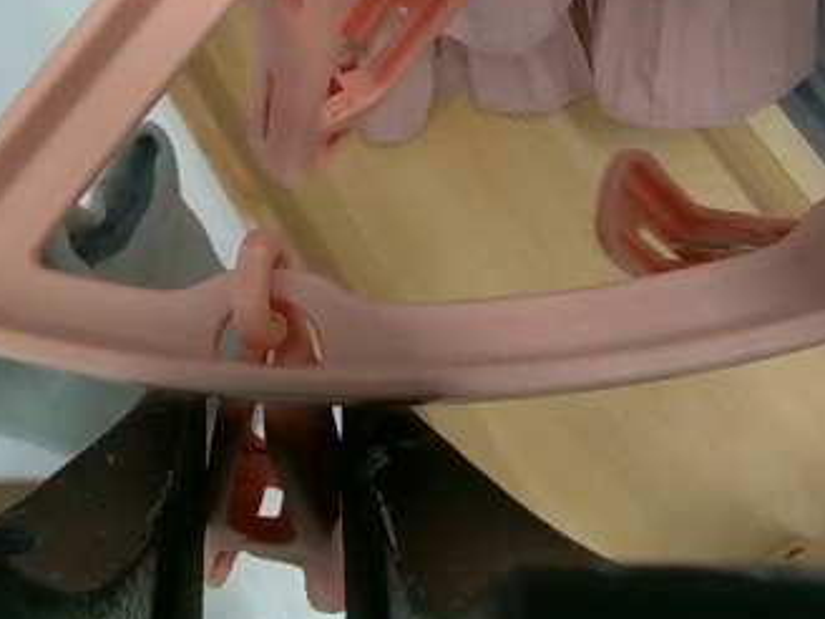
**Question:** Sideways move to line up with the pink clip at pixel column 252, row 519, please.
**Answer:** Left by 0.3 cm.

